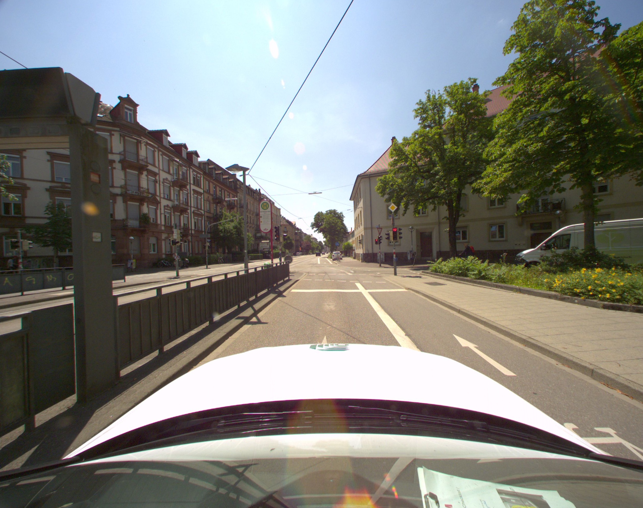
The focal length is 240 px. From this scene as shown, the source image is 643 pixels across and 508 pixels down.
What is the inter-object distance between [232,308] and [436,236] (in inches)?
951

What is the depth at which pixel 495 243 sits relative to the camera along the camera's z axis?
22.5m

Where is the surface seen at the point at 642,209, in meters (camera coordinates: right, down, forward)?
(21.59, -2.87, 16.43)

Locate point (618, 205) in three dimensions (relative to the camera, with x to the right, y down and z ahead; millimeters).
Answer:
(20948, -3368, 17230)

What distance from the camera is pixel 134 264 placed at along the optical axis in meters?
24.7

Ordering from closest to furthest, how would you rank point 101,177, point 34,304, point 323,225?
point 101,177 → point 34,304 → point 323,225

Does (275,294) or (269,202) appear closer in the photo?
(275,294)

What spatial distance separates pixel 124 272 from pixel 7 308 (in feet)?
21.2

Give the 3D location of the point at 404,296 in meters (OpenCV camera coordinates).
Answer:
(2.70, 1.49, 8.29)

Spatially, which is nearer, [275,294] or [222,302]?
[222,302]

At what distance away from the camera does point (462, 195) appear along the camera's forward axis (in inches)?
825

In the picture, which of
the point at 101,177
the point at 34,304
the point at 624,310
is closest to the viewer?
the point at 101,177

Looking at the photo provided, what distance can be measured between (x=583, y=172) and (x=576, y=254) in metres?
3.10

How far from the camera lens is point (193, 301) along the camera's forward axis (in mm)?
4259

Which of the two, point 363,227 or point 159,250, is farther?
point 159,250

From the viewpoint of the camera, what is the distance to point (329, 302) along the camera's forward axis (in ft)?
24.1

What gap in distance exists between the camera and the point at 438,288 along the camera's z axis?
916cm

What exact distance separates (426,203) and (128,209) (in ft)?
105

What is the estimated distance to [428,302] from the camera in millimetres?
7134

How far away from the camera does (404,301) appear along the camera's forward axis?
24.2ft

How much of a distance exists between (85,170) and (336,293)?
759cm

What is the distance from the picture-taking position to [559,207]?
19076 millimetres

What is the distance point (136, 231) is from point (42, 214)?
24.0 feet
